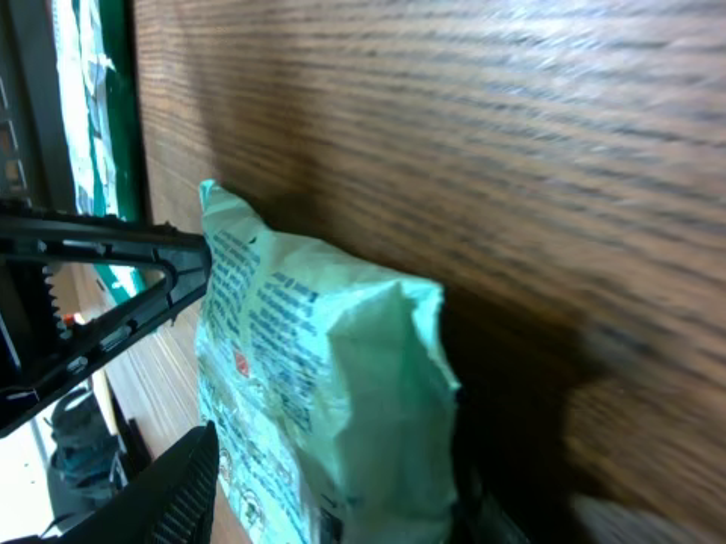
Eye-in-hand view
> is the spot at pixel <530, 374> nearer to camera compared to the spot at pixel <263, 473>
Yes
> Note to self: check how much farther the spot at pixel <118, 401> is from the camera than the spot at pixel <558, 484>. Use millimeters. No need to be exact.
Around 521 mm deeper.
> Could you check which is nearer to the camera, the spot at pixel <239, 262> or the spot at pixel <77, 192>?
Pretty sure it's the spot at pixel <239, 262>.
